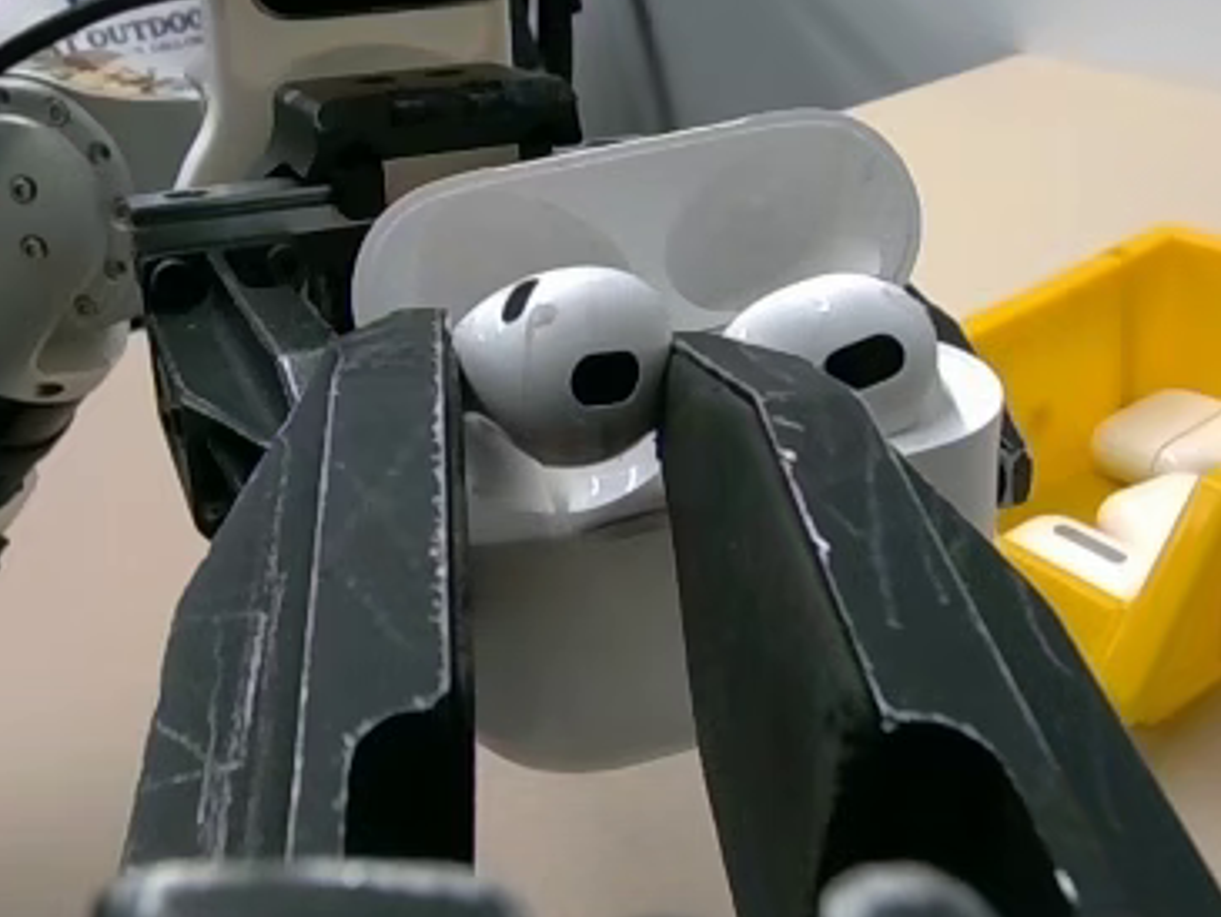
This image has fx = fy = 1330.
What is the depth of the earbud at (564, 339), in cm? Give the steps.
Actual size ≈ 1.5 cm
Edge pixels: (537, 275), (615, 457)
Size in the image = √((615 − 537)² + (457 − 275)²) = 198 px
Distance from the camera = focal length × actual size / size in the image = 1330 × 1.5 / 198 = 10.1 cm
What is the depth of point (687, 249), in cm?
12.9
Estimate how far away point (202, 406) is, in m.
0.146
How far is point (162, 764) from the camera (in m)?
0.058
